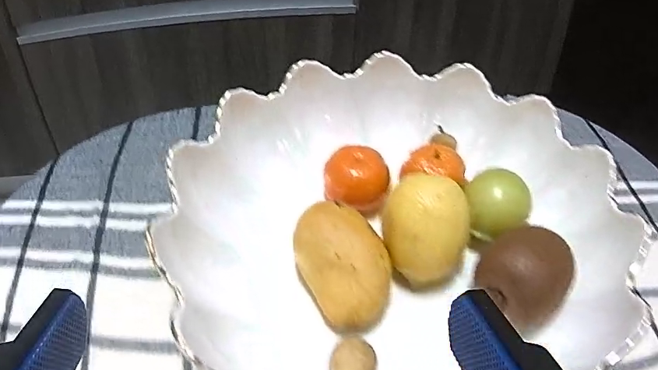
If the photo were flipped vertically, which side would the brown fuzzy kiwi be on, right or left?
Right.

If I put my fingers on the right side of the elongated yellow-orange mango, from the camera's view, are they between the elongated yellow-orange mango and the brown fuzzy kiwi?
Yes.

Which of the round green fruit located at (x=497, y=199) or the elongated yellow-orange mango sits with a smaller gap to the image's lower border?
The elongated yellow-orange mango.

